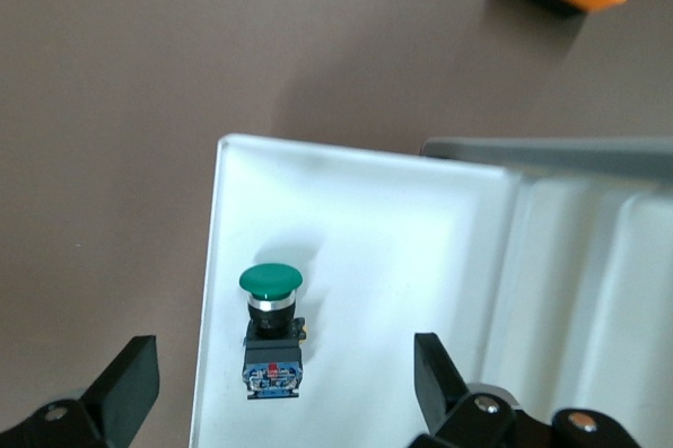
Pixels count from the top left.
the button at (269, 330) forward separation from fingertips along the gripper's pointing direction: 0.104 m
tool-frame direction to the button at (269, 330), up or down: down
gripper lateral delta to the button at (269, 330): left by 0.016 m
